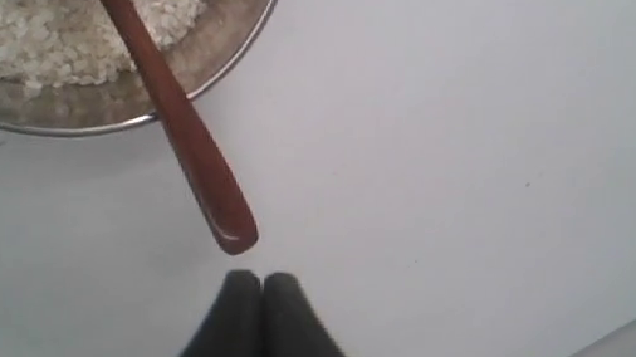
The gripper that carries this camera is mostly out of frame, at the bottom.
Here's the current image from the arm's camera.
- If I want the fingers aimed exactly at the spoon @ (165, 94), how do I shift them without going forward (centimeters)?
- 2.9 cm left, 3.0 cm up
- What's the approach distance from the fingertips to the spoon @ (165, 94) (centimeters)?
- 8.9 cm
